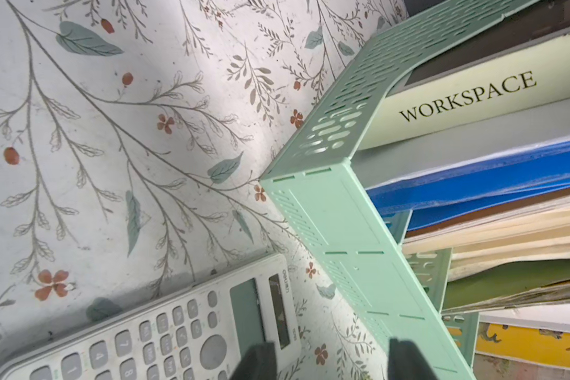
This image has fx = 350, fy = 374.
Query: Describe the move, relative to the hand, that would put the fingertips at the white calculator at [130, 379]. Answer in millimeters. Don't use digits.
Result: Left: one hundred two millimetres, down: ninety millimetres, forward: fifty-three millimetres
